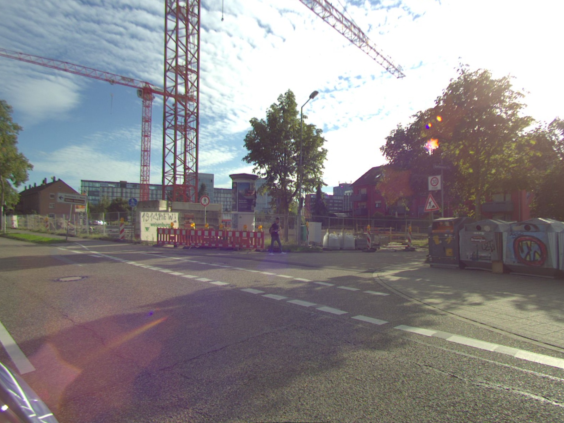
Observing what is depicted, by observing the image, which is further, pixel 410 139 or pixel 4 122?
pixel 4 122

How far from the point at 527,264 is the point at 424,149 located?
53.0ft

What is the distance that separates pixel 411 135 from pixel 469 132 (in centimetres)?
1261

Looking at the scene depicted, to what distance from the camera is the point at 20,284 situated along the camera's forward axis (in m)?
7.79

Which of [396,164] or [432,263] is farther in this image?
[396,164]

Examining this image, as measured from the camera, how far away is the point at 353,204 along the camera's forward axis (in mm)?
73982

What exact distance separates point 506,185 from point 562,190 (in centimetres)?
641

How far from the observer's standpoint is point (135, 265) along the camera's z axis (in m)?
10.8

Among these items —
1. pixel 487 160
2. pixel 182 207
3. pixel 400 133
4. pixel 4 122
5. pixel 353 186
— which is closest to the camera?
pixel 487 160

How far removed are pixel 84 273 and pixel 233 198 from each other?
1169cm

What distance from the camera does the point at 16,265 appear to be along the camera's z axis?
428 inches

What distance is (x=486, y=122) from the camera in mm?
12013

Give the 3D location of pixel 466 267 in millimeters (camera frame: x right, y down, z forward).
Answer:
(6326, 1875, 11813)

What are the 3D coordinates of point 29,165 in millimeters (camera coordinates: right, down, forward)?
(-36202, -6383, 51969)

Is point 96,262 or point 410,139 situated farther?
point 410,139

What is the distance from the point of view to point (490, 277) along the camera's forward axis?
363 inches

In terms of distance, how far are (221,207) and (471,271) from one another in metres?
21.2

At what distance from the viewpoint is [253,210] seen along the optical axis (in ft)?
67.5

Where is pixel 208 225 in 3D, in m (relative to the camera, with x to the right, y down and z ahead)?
(-5.60, 1.01, 27.00)

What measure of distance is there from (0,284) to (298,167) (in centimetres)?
1435

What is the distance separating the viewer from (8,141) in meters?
47.8

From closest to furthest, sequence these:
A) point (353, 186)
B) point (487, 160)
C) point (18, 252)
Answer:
point (487, 160), point (18, 252), point (353, 186)

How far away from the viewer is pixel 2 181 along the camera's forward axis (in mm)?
42140
